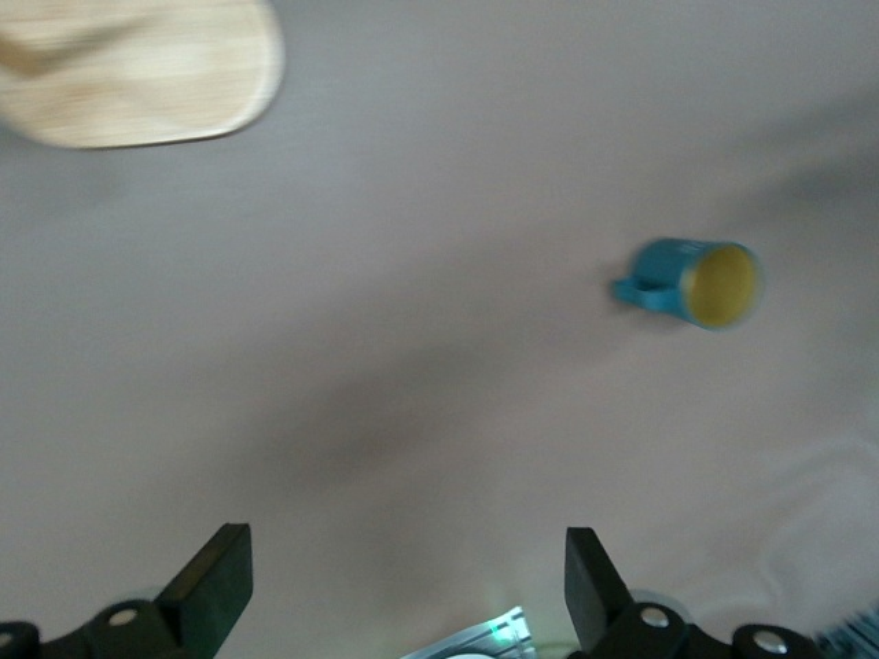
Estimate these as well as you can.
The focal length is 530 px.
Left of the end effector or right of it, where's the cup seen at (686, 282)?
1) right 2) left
1) right
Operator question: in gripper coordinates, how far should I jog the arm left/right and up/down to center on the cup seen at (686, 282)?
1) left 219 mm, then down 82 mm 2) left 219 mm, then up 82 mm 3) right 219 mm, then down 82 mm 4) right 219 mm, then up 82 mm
4) right 219 mm, then up 82 mm
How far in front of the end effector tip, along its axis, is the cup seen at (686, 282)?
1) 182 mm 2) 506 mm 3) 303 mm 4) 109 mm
3) 303 mm
